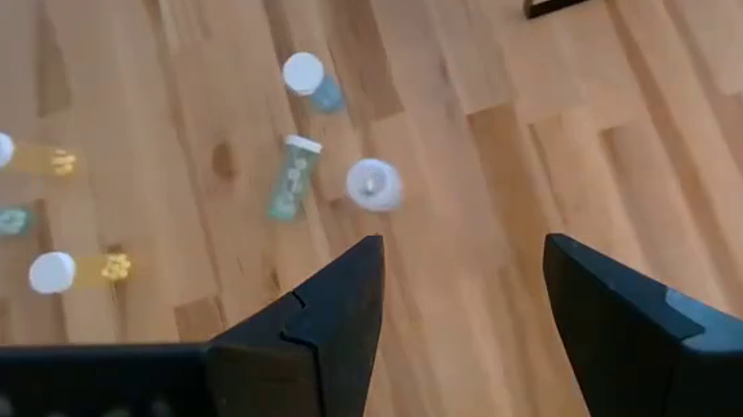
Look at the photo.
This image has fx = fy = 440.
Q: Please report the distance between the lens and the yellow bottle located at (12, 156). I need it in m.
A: About 0.317 meters
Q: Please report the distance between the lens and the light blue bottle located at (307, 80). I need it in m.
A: About 0.294 meters
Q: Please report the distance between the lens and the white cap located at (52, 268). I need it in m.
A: About 0.288 meters
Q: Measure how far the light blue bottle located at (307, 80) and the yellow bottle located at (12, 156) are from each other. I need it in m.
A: About 0.230 meters
